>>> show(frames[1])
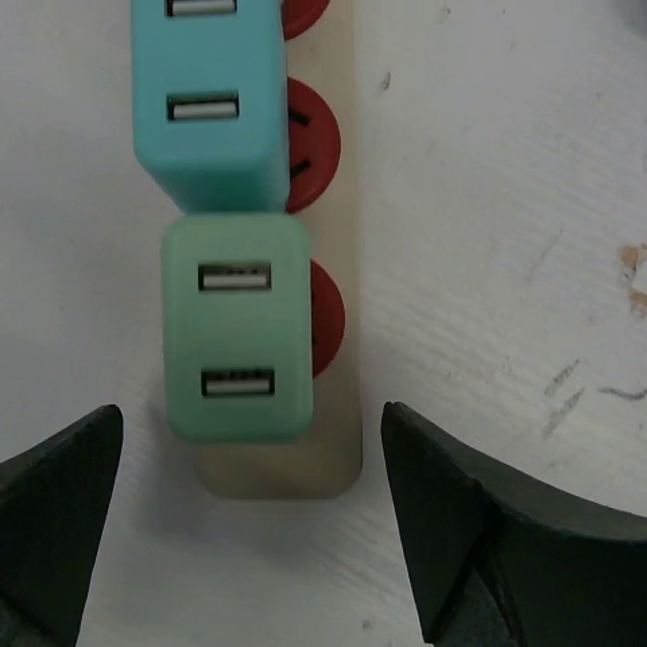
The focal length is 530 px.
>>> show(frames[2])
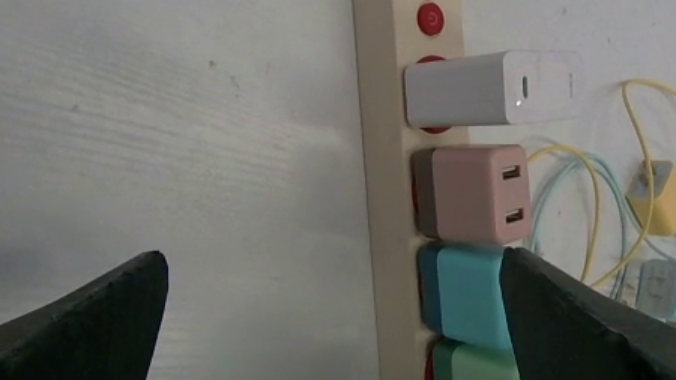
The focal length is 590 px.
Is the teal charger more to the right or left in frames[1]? left
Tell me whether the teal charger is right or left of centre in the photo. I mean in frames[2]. right
